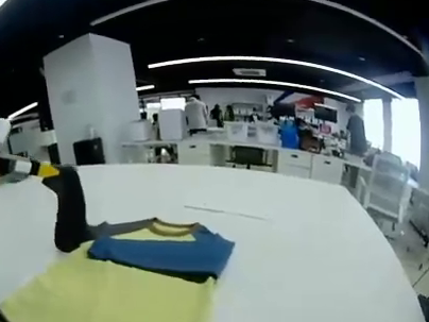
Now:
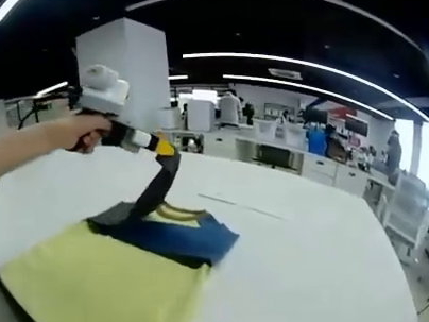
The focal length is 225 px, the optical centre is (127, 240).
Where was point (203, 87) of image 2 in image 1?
[170, 95]
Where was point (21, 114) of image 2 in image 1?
out of view
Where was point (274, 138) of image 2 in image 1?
[246, 138]
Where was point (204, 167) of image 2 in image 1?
[182, 177]
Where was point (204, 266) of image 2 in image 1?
[210, 279]
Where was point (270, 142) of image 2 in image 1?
[243, 143]
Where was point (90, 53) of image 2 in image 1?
[58, 72]
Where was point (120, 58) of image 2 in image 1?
[87, 75]
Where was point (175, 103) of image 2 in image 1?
[144, 114]
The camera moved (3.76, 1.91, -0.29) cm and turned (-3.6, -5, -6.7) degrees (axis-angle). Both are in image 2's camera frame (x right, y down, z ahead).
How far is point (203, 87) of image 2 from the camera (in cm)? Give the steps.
Same point in image 1: (170, 95)
Lens distortion: too large to triangulate
Estimated depth ≈ 533.7 cm
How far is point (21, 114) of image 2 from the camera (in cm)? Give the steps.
Same point in image 1: out of view, so can't triangulate
Estimated depth ≈ 522.2 cm
